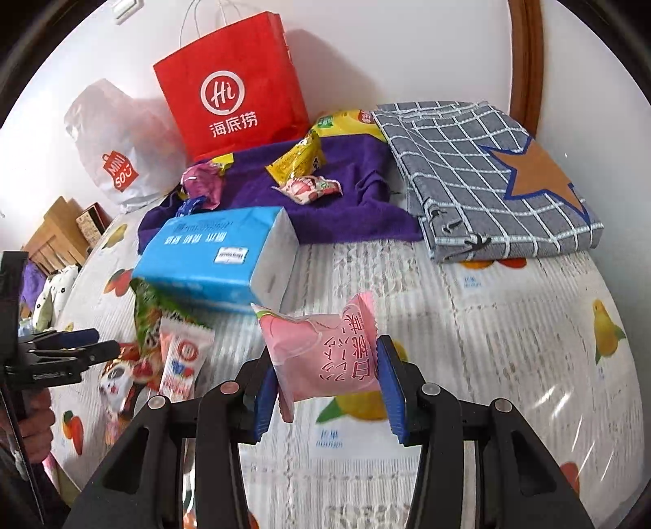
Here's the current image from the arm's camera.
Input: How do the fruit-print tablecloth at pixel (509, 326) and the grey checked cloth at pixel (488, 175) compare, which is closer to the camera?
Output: fruit-print tablecloth
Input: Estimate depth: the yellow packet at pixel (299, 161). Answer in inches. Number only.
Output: 11.7
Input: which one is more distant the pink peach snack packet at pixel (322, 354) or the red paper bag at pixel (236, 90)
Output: red paper bag
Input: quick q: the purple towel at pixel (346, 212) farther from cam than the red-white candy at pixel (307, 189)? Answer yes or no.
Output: no
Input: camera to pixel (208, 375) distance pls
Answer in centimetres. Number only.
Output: 17.7
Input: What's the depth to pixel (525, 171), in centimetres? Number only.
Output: 23.9
